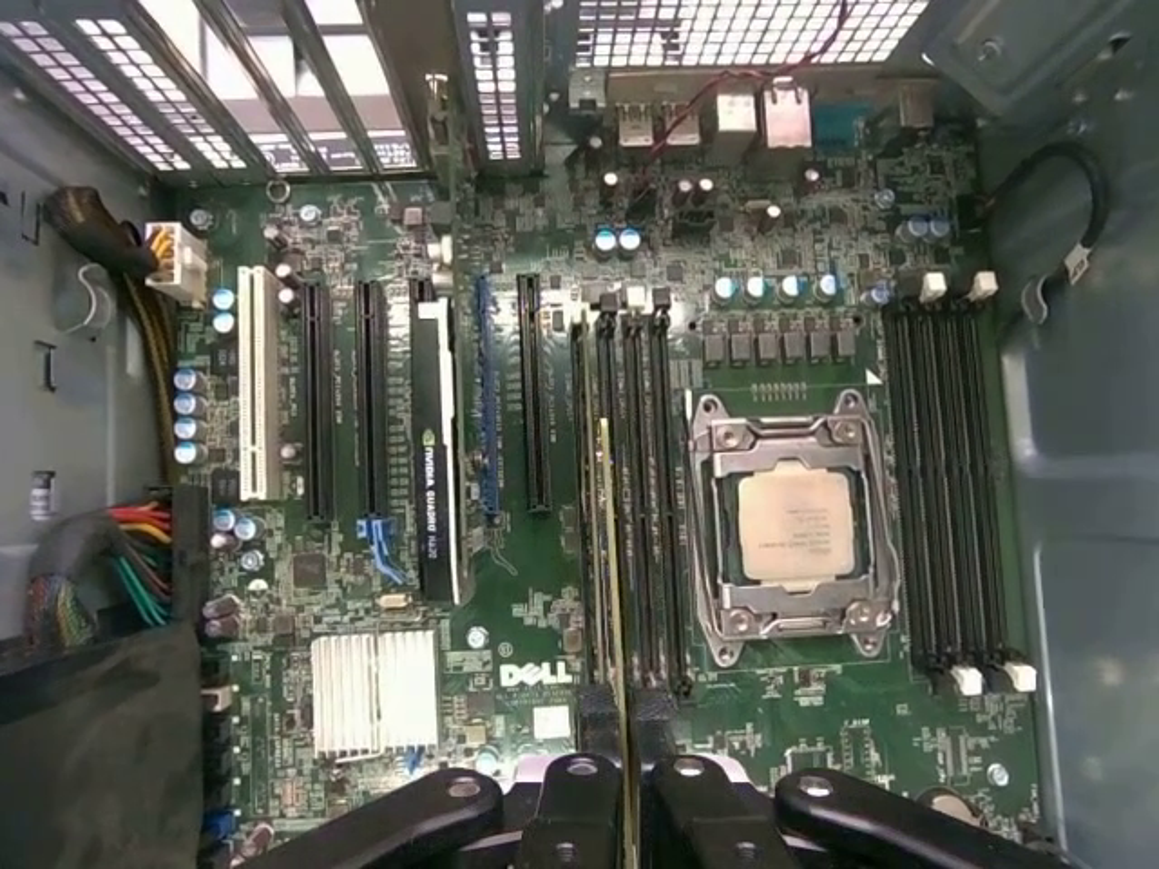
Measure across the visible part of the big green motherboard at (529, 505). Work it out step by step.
Real size ≈ 30.2 cm
Opposite edges: (217, 521), (1007, 481)
Size in pixels = √((1007 - 217)² + (521 - 481)²) = 791 px
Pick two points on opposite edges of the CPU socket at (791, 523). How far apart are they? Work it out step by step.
Real size ≈ 8.3 cm
Opposite edges: (785, 417), (799, 636)
Size in pixels = √((799 - 785)² + (636 - 417)²) = 219 px
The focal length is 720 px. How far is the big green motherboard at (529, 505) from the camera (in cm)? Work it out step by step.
Distance from the camera = focal length · real size / size in pixels = 720 · 30.2 / 791 = 27.5 cm
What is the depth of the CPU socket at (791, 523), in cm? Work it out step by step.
Distance from the camera = focal length · real size / size in pixels = 720 · 8.3 / 219 = 27.3 cm
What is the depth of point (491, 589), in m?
0.27
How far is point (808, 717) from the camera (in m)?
0.27
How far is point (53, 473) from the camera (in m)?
0.21
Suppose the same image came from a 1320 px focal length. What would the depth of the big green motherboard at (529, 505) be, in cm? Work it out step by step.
Distance from the camera = focal length · real size / size in pixels = 1320 · 30.2 / 791 = 50.4 cm
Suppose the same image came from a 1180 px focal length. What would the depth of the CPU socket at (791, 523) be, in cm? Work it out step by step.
Distance from the camera = focal length · real size / size in pixels = 1180 · 8.3 / 219 = 44.7 cm
